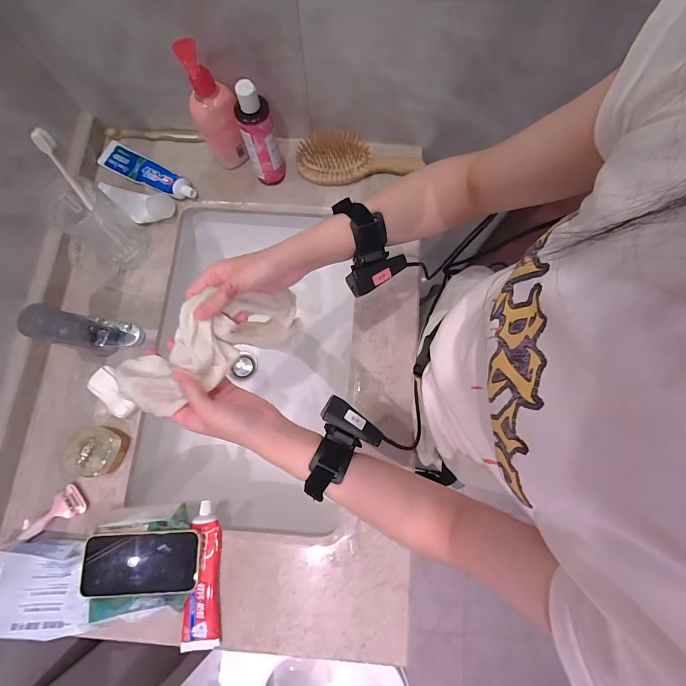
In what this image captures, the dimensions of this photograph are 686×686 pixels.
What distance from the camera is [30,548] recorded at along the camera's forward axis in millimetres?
448

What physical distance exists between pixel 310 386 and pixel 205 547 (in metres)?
0.305

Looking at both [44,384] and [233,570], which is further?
[44,384]

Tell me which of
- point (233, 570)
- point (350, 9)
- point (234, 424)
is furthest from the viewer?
point (233, 570)

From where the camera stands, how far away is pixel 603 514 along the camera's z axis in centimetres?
16.9

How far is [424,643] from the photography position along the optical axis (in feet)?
4.165

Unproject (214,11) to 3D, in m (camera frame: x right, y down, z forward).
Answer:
(-0.164, -0.421, 0.431)

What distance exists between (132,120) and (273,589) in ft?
2.665

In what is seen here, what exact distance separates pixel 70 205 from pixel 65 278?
0.128 meters

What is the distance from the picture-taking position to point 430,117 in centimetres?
55.7

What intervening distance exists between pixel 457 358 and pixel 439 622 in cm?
144.9

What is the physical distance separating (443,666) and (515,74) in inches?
69.47

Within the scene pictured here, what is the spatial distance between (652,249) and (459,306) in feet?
0.827

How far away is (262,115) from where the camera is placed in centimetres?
48.0

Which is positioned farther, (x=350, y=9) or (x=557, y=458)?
(x=350, y=9)

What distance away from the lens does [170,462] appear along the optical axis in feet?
2.012

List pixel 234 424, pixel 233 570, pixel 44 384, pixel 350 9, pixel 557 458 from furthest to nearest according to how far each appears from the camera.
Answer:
pixel 44 384
pixel 233 570
pixel 350 9
pixel 234 424
pixel 557 458

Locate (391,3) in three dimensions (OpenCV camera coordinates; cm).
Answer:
(5.7, -39.7, 39.7)

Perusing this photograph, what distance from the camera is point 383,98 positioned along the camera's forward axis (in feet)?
1.742

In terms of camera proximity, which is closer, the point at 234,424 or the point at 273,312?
the point at 234,424

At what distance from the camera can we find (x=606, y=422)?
0.557 ft

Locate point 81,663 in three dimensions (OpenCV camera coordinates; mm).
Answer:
(-473, 579, 613)

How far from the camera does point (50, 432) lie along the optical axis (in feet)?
1.722
